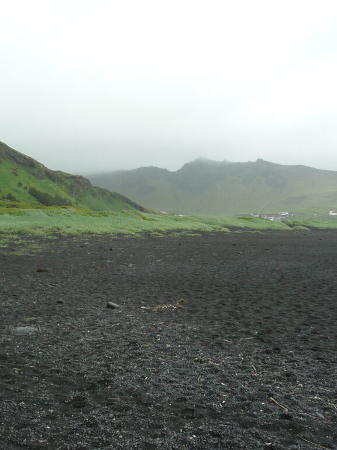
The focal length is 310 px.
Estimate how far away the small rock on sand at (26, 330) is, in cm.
507.6
